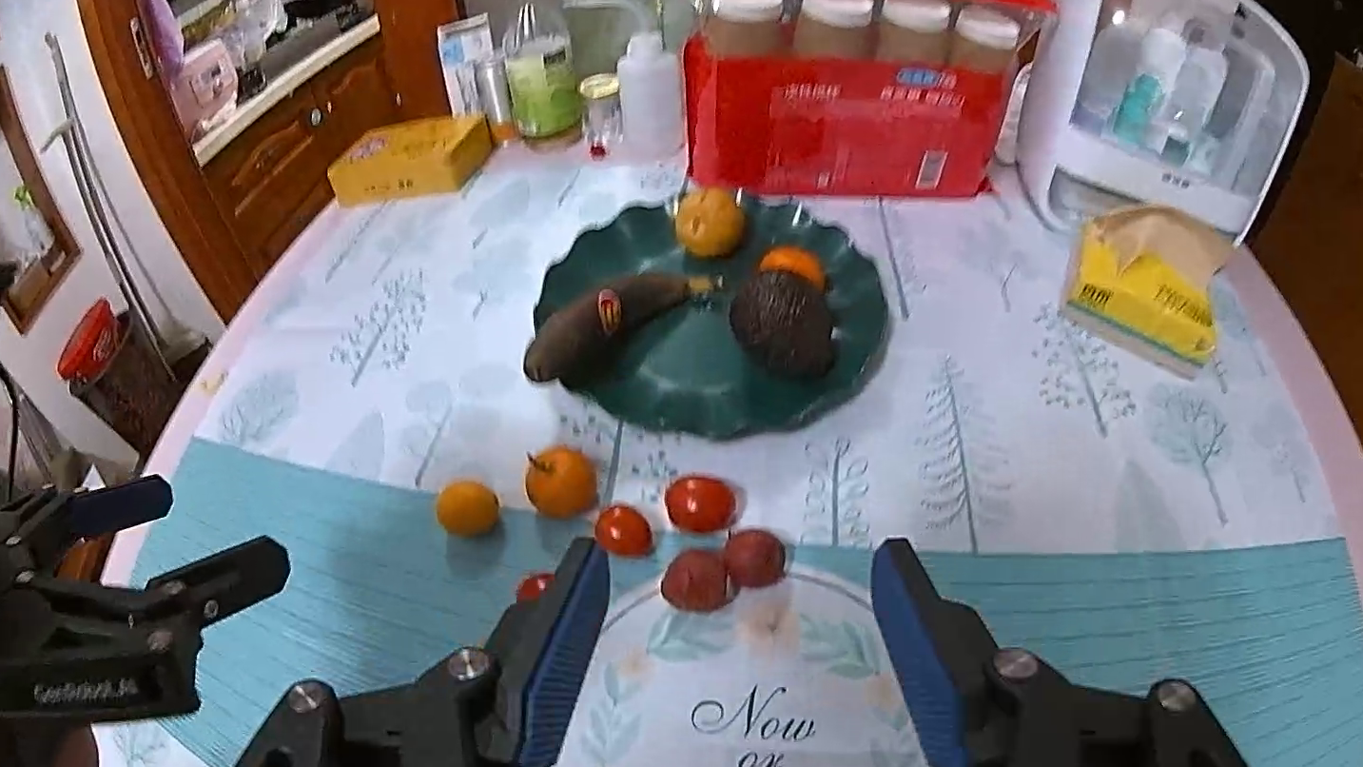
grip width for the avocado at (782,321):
6.2 centimetres
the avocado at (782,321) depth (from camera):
33.3 centimetres
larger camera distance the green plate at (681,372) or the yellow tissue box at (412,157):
the yellow tissue box
